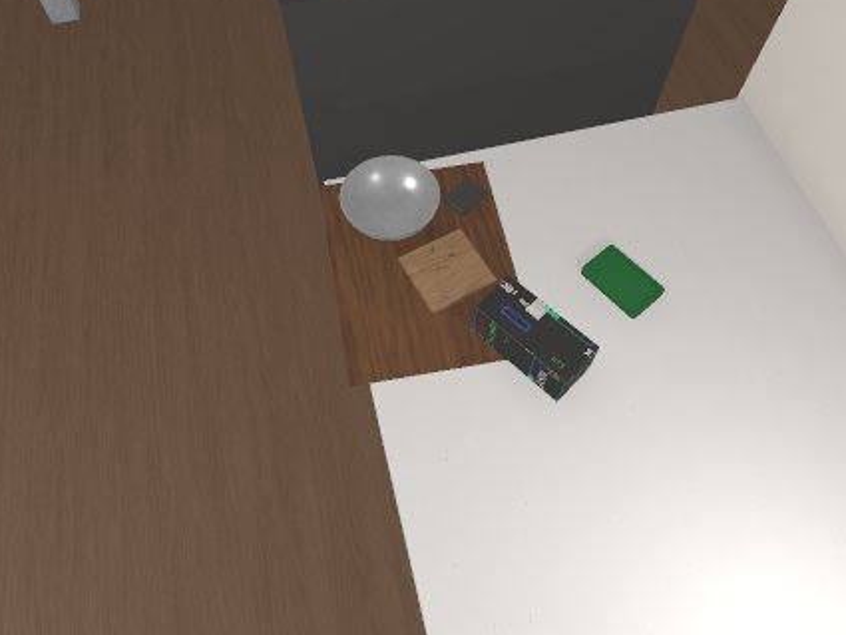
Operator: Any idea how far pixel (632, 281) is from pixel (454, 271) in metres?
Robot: 0.297 meters
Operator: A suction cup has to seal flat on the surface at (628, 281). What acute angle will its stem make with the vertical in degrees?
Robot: 1°
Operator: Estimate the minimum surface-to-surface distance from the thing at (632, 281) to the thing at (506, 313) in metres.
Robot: 0.119 meters
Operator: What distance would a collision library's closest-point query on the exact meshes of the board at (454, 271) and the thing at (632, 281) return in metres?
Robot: 0.145 meters
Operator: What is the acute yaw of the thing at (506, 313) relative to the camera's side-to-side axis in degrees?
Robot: 45°
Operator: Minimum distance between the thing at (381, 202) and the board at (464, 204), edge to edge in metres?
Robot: 0.028 meters
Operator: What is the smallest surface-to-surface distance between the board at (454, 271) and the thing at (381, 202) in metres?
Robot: 0.025 meters
